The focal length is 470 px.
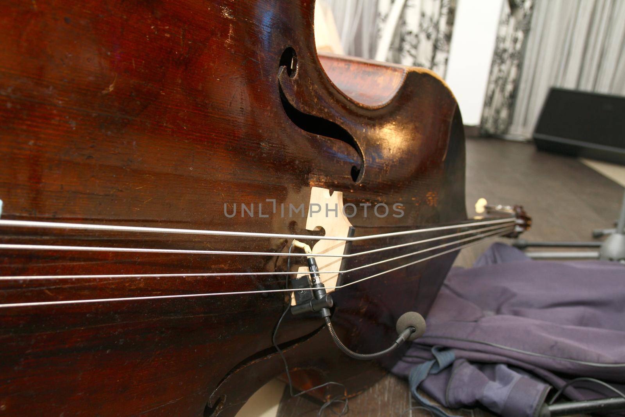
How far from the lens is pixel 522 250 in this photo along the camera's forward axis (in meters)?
1.62

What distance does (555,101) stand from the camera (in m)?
3.20

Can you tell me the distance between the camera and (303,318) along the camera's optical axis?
677 mm

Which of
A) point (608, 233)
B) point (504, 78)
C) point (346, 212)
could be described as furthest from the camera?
point (504, 78)

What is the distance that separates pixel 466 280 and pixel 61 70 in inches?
44.3

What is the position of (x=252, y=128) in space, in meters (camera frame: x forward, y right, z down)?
(0.57, -0.07, -0.10)

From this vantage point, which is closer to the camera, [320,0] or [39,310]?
[39,310]

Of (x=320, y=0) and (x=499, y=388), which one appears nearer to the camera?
(x=499, y=388)

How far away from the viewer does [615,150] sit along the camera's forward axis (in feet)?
9.60

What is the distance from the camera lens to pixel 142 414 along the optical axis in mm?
547

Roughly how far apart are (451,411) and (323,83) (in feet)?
2.17

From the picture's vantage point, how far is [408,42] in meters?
3.10

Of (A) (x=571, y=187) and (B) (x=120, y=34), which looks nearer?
(B) (x=120, y=34)

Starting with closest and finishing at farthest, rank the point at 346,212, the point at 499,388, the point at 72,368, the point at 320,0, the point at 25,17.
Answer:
the point at 25,17
the point at 72,368
the point at 346,212
the point at 499,388
the point at 320,0

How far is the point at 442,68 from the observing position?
10.5 ft

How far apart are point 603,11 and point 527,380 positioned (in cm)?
344

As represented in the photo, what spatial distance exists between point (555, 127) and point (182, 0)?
10.6 feet

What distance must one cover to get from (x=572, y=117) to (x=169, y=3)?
326cm

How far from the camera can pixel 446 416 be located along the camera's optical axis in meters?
0.86

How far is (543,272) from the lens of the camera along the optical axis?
126cm

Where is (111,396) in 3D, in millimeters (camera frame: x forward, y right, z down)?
(511, -220, 206)

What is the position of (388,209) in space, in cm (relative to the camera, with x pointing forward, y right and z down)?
(79, 13, 0)

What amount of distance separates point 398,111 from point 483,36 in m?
2.75
